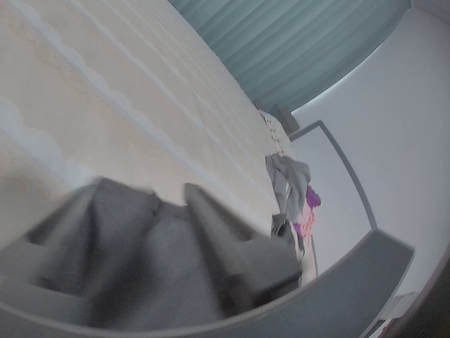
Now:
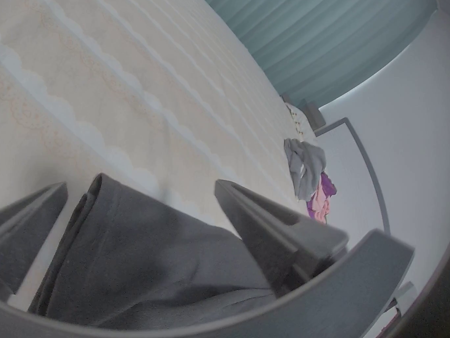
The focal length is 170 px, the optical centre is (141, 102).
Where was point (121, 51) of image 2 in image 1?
[22, 88]
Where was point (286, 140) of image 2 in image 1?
[267, 158]
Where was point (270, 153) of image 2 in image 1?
[255, 183]
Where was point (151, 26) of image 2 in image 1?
[95, 36]
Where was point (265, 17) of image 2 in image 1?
[236, 24]
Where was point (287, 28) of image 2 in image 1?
[258, 34]
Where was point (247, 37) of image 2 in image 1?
[218, 45]
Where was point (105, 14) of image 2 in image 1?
[13, 23]
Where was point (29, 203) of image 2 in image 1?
on the gripper
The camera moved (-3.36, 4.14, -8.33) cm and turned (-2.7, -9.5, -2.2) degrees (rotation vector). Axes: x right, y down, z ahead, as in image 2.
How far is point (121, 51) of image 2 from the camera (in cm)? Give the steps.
Match in image 1: (22, 88)
Lens distortion: too large to triangulate
Depth ≈ 18.5 cm
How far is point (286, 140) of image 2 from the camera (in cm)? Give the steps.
Match in image 1: (267, 158)
Lens distortion: too large to triangulate
Depth ≈ 48.9 cm
